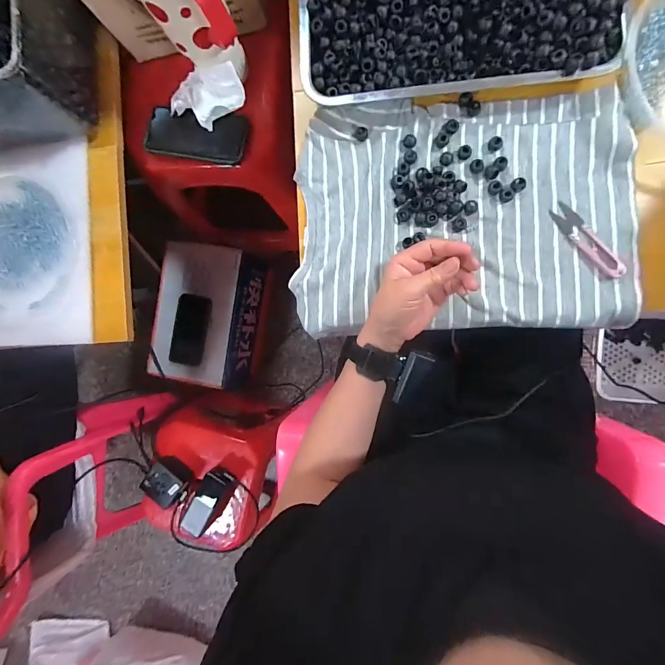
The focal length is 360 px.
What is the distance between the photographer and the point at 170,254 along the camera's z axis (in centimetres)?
85.2

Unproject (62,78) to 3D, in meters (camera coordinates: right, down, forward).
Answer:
(-0.375, -0.353, 0.493)

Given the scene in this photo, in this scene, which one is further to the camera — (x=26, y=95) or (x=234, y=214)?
(x=234, y=214)

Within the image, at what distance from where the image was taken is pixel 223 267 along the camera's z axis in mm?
829

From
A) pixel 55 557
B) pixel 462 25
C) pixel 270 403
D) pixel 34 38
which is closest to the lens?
pixel 462 25

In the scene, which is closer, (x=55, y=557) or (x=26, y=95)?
(x=26, y=95)

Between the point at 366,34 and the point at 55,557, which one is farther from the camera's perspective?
the point at 55,557

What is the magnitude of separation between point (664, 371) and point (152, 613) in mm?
1518

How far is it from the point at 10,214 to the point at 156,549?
3.131ft

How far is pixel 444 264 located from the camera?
0.367 m

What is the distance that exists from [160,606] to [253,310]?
90.7 centimetres

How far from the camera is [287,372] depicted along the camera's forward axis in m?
0.997

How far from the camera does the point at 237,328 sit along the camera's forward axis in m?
0.851

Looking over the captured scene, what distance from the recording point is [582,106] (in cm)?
39.6

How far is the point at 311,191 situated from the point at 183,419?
1.920ft

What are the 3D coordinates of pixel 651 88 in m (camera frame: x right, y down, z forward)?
(0.347, -0.266, 0.387)

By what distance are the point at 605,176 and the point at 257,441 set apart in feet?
2.341

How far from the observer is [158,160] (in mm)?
573

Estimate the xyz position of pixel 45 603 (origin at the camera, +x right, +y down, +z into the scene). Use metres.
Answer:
(-0.916, 0.866, 1.134)

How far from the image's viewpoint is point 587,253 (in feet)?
1.304

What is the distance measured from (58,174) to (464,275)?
0.608 meters

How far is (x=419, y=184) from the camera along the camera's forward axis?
421mm

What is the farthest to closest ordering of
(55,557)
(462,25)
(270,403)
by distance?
(270,403) > (55,557) > (462,25)
